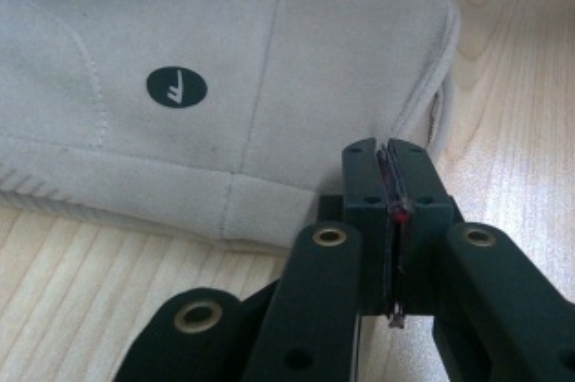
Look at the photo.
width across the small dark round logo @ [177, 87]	1.7 centimetres
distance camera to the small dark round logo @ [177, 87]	11.6 centimetres
